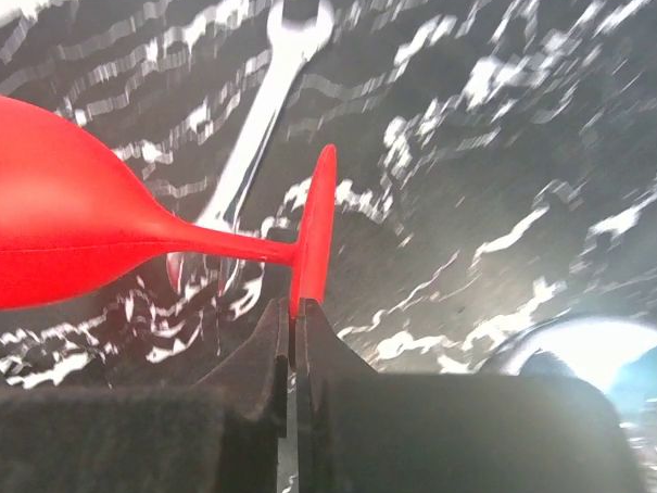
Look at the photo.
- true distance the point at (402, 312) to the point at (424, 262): 3.4 centimeters.
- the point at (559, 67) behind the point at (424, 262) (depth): 5.0 centimeters.
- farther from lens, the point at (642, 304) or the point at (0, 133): The point at (642, 304).
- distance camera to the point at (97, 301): 27.0 centimeters.
